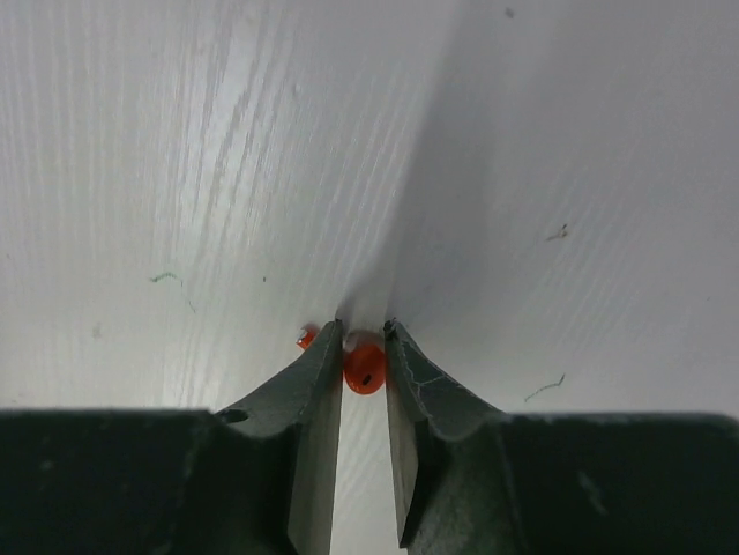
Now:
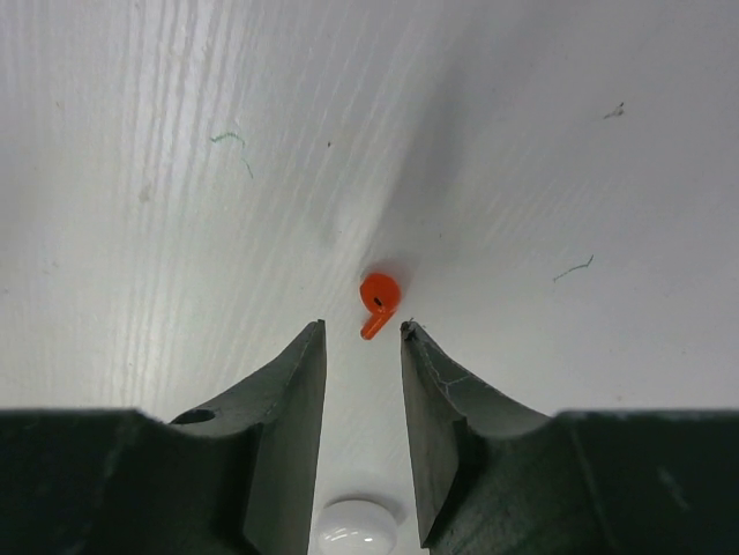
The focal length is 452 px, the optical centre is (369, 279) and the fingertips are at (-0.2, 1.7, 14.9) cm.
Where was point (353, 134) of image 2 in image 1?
[288, 268]
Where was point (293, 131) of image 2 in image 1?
[228, 268]
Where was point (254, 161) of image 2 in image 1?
[193, 297]
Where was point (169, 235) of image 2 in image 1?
[121, 364]
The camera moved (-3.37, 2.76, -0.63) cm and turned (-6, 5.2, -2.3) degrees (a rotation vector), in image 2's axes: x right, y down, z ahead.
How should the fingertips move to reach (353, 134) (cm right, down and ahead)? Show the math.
In image 1: (288, 268)
Lens distortion: small
Without the rotation = (288, 268) rotated by (6, -5.2, 2.3) degrees = (245, 215)
Parallax in x = 245 - 353 = -108 px
Pixels from centre = 245 - 369 = -124 px
Depth = (focal length * move right - pixels from centre * move ahead) / parallax = (452 * (-3.37) - (-124) * (-0.63)) / (-108) = (-1523.24 - 78.12) / (-108) = -1601.36 / (-108) = 14.8 cm
Right of the camera = (x - centre x) * depth / focal length = (353 - 369) * 14.8 / 452 = -0.5 cm
Down from the camera = (y - centre y) * depth / focal length = (134 - 279) * 14.8 / 452 = -4.7 cm
From the fingertips = (right, down, depth) - fingertips = (-0.5, -4.7, 14.8) - (-0.2, 1.7, 14.9) = (-0.3, -6.4, -0.1) cm
Between the fingers? no
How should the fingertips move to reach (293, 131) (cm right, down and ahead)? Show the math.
In image 1: (228, 268)
Lens distortion: small
Without the rotation = (228, 268) rotated by (6, -5.2, 2.3) degrees = (182, 212)
Parallax in x = 182 - 293 = -111 px
Pixels from centre = 182 - 369 = -187 px
Depth = (focal length * move right - pixels from centre * move ahead) / parallax = (452 * (-3.37) - (-187) * (-0.63)) / (-111) = (-1523.24 - 117.81) / (-111) = -1641.05 / (-111) = 14.8 cm
Right of the camera = (x - centre x) * depth / focal length = (293 - 369) * 14.8 / 452 = -2.5 cm
Down from the camera = (y - centre y) * depth / focal length = (131 - 279) * 14.8 / 452 = -4.8 cm
From the fingertips = (right, down, depth) - fingertips = (-2.5, -4.8, 14.8) - (-0.2, 1.7, 14.9) = (-2.3, -6.5, -0.1) cm
Between the fingers? no
